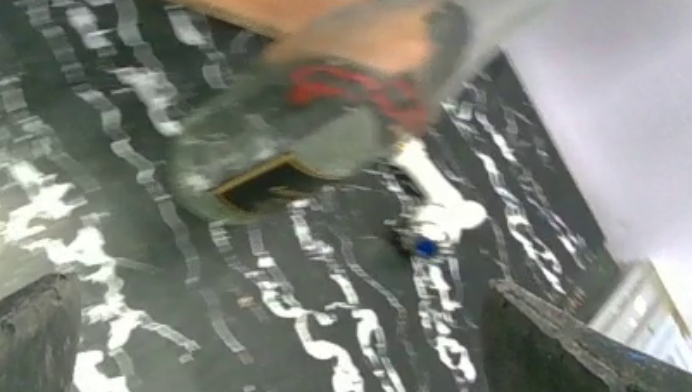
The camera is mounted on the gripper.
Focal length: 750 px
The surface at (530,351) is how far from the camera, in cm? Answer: About 12.1 cm
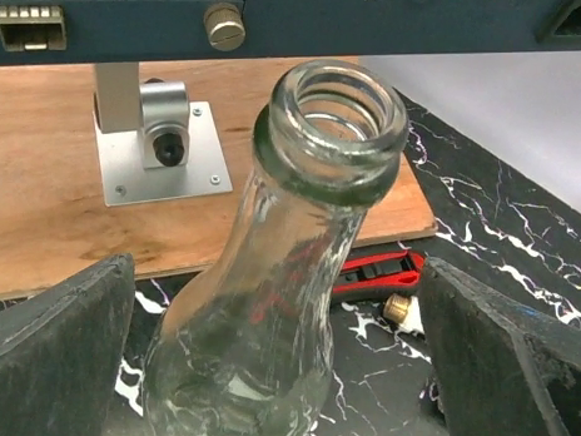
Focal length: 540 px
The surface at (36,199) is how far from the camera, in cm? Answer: About 40.0 cm
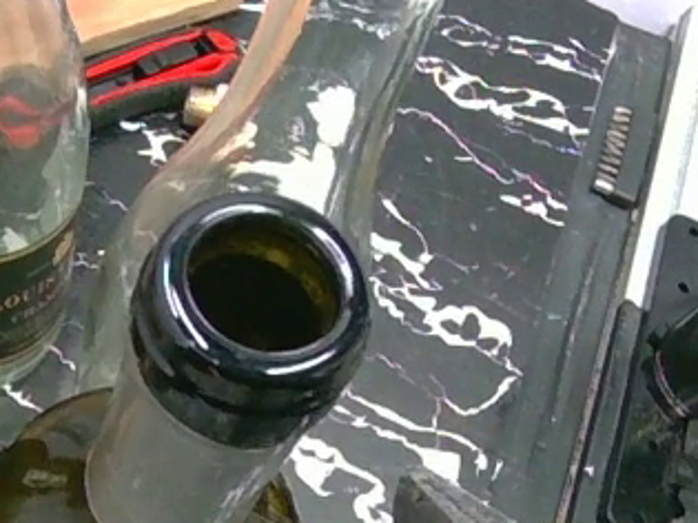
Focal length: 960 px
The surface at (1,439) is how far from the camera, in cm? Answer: About 37.9 cm
